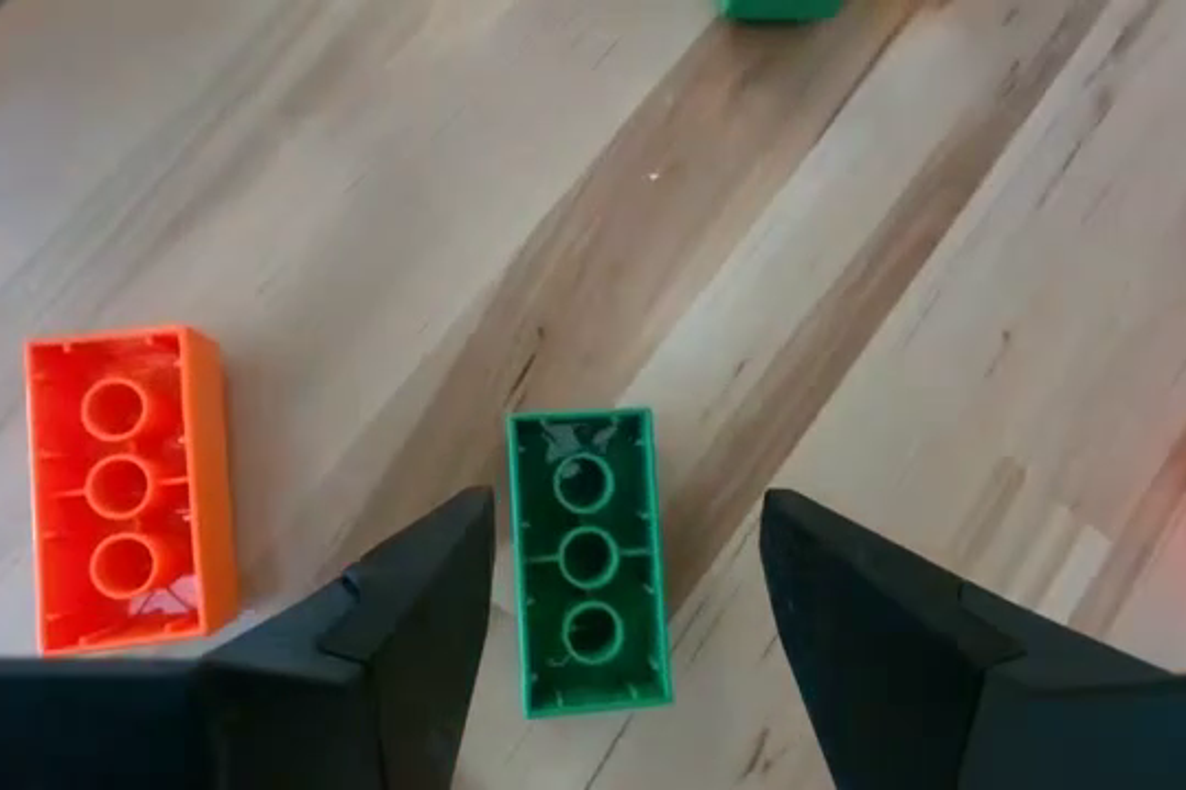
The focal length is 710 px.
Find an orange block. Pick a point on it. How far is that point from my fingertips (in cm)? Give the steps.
Where the fingertips would meet: at (642, 526), depth ≈ 11.0 cm
Orange block: at (124, 387), depth ≈ 14.8 cm
Forward = object depth - fingertip depth = 14.8 - 11.0 = 3.8 cm
Right of the fingertips ≈ -10.5 cm
Down from the fingertips ≈ -2.2 cm
Total distance = √(forward² + right² + down²) = √(3.8² + (-10.5)² + (-2.2)²) = 11.4 cm
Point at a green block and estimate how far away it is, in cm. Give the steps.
Pixel: (594, 626)
Opposite edges: (580, 414), (598, 710)
Apparent span = √((598 - 580)² + (710 - 414)²) = 297 px
True span ≈ 6.4 cm
Distance = focal length × true span / apparent span = 710 × 6.4 / 297 = 15.3 cm
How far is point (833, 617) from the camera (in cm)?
8.3
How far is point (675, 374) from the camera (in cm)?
18.3
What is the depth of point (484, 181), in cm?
18.2
